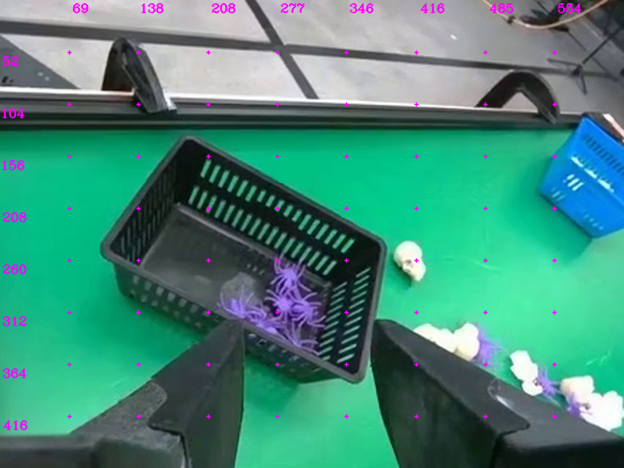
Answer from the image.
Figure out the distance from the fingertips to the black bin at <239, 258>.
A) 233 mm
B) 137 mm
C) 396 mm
A
